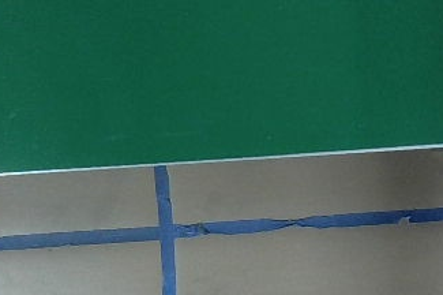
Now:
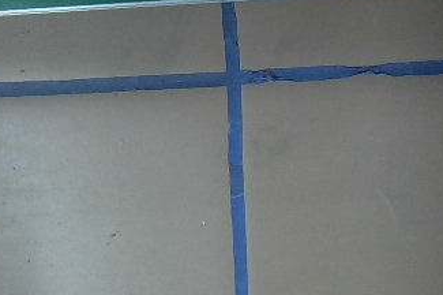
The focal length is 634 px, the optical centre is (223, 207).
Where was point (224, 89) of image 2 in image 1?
[157, 243]
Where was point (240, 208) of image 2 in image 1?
out of view
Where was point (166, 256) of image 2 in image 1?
out of view
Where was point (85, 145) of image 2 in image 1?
out of view
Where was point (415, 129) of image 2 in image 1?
[341, 277]
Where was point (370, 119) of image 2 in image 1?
[298, 269]
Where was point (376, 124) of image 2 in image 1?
[305, 274]
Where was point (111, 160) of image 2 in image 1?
out of view
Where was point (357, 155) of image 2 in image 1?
out of view
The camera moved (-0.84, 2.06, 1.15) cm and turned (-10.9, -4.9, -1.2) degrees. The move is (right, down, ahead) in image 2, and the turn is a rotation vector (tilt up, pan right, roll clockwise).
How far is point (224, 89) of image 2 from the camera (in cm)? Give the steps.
In image 1: (157, 243)
Lens distortion: small
With the camera's turn undone = (157, 243) rotated by (10.9, 4.9, 1.2) degrees = (212, 121)
Parallax in y = 121 - 89 = 32 px
Pixels from centre = 121 - 207 = -86 px
Depth = (focal length * move down - pixels from centre * move ahead) / parallax = (634 * 2.06 - (-86) * 1.15) / 32 = (1306.04 - (-98.9)) / 32 = 1404.94 / 32 = 43.9 cm
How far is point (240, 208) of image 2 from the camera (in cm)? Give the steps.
In image 1: out of view, so can't triangulate
Depth: about 46.6 cm
